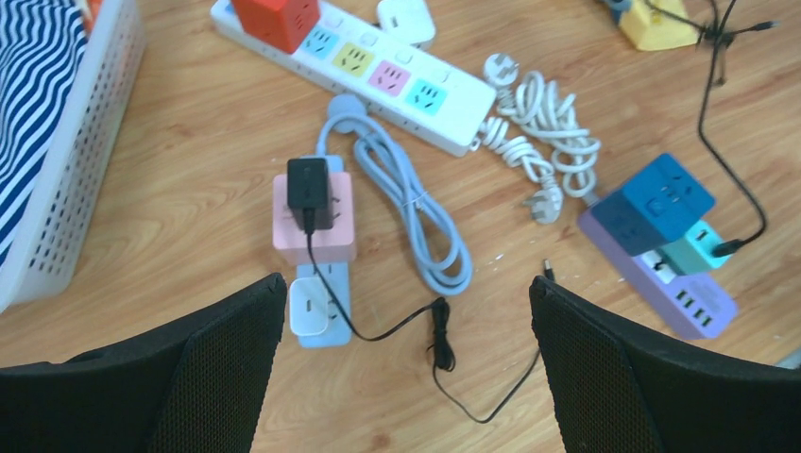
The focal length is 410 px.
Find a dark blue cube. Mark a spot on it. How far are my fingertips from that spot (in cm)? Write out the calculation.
Where the fingertips would meet: at (405, 281), depth: about 14.9 cm
Dark blue cube: at (655, 202), depth: about 32.8 cm
Forward = object depth - fingertip depth = 32.8 - 14.9 = 17.9 cm
Right of the fingertips: about 20.1 cm
Down from the fingertips: about -4.1 cm
Total distance = sqrt(forward^2 + right^2 + down^2) = sqrt(17.9^2 + 20.1^2 + (-4.1)^2) = 27.2 cm
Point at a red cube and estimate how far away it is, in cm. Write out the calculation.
Position in the image: (276, 19)
Opposite edges: (243, 26), (313, 26)
Span in pixels = 313 - 243 = 70 px
Actual span: about 6.7 cm
Distance = focal length * actual span / span in pixels = 410 * 6.7 / 70 = 39.2 cm
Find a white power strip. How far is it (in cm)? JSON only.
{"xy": [378, 79], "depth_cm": 40.8}
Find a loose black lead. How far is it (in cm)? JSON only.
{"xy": [439, 341], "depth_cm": 35.8}
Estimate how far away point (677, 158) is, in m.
0.45
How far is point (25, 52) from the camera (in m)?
0.36
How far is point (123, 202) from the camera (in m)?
0.38
